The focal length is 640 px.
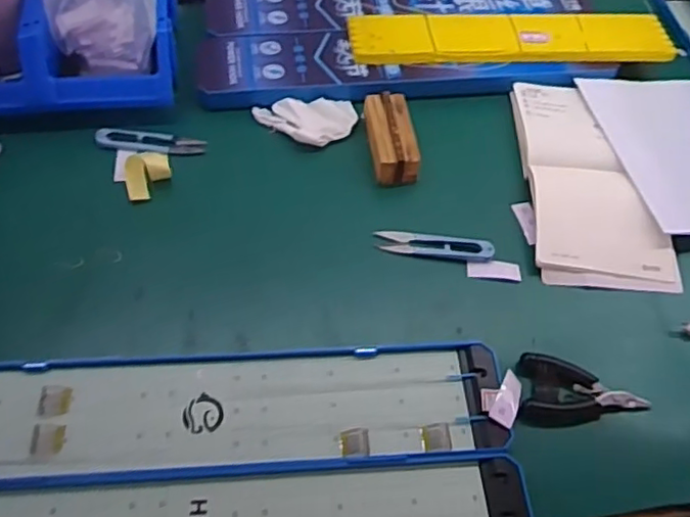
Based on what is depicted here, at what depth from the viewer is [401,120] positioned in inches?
24.13

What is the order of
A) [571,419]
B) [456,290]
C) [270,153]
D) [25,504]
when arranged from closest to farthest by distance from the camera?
1. [25,504]
2. [571,419]
3. [456,290]
4. [270,153]

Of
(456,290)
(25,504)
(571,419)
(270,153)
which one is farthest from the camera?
(270,153)

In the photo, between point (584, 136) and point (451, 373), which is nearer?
point (451, 373)

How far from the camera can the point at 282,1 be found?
28.13 inches

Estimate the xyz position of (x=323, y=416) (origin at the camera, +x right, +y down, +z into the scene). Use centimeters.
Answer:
(-1.6, 11.8, 47.6)

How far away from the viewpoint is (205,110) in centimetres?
63.2

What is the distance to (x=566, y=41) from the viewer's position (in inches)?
27.16

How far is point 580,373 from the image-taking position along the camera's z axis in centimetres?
50.1

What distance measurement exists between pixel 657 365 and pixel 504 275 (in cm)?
14.2

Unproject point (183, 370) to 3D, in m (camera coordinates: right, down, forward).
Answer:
(-0.124, 0.086, 0.488)

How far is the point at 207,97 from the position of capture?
0.63 m

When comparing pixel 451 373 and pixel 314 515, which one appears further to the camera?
pixel 451 373

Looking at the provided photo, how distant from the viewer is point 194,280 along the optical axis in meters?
0.53

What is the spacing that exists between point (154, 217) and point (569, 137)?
40.6 cm

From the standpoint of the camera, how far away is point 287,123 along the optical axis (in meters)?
0.63

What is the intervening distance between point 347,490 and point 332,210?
0.823ft

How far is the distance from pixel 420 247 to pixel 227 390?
21.0cm

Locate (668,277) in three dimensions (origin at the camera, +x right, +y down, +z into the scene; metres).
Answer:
(0.289, 0.017, 0.571)

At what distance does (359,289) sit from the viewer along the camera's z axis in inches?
21.37

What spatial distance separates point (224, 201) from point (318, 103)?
0.494ft

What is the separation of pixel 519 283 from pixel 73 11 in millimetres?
495

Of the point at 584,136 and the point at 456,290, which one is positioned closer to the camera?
the point at 456,290
